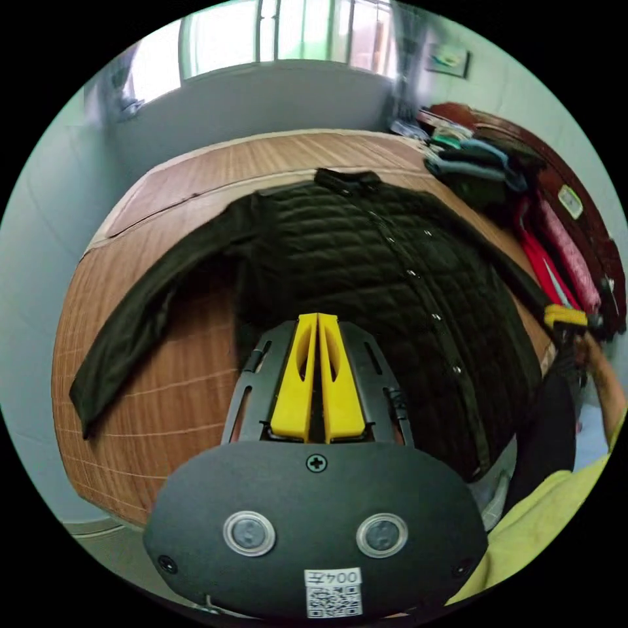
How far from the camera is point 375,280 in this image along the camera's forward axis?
272 mm

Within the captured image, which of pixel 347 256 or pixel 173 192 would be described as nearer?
pixel 347 256

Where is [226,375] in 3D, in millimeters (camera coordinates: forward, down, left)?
(215, 73, 116)

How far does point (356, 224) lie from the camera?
0.331 meters

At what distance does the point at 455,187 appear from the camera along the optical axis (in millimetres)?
468

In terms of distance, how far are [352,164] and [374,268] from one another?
0.513 metres

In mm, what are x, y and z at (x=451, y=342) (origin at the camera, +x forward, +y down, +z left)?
(230, 34, -203)

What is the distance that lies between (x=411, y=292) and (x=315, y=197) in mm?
292

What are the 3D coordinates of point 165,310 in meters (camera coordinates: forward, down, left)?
(0.238, -0.015, 0.244)

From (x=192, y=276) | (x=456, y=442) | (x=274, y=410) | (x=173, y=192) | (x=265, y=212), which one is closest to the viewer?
(x=274, y=410)

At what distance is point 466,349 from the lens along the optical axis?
0.745 feet

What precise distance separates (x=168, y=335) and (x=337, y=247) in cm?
31.4

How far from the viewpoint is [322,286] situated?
26.2 centimetres

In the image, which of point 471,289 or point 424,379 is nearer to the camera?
point 424,379

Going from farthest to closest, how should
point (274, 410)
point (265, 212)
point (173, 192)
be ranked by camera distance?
1. point (173, 192)
2. point (265, 212)
3. point (274, 410)

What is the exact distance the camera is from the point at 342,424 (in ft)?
0.206

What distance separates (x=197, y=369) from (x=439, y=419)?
32.8 cm

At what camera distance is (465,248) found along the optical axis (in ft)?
1.074

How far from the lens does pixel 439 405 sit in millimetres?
192

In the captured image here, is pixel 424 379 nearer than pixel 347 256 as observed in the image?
Yes

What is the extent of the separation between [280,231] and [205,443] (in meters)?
0.353

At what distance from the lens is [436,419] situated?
0.184m

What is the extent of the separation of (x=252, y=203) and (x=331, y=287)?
0.889ft
